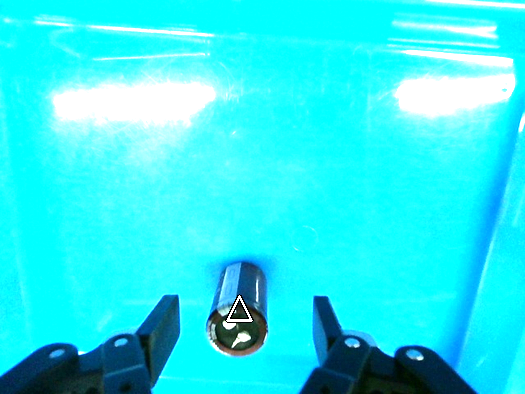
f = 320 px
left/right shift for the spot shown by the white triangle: 0.002 m left.
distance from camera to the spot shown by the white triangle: 0.154 m.
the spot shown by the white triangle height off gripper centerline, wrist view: 0.011 m up.
